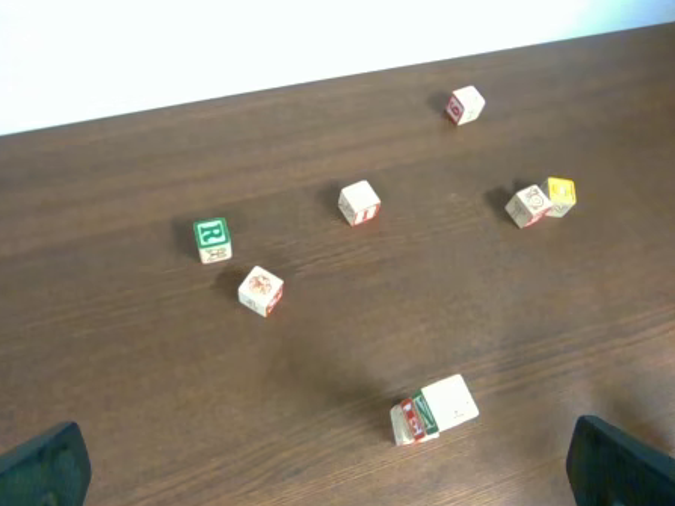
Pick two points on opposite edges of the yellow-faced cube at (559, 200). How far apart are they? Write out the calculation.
True size ≈ 4.2 cm
Edge pixels: (557, 179), (561, 217)
Size in the image = sqrt((561 - 557)^2 + (217 - 179)^2) = 38 px
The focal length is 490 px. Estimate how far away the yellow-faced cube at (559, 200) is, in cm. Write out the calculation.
Depth = focal length * true size / size in the image = 490 * 4.2 / 38 = 54.2 cm
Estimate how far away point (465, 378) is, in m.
0.461
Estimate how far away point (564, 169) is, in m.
0.594
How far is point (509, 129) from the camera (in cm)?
61.2
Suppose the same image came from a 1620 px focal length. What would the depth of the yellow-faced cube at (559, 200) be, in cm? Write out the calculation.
Depth = focal length * true size / size in the image = 1620 * 4.2 / 38 = 179.1 cm
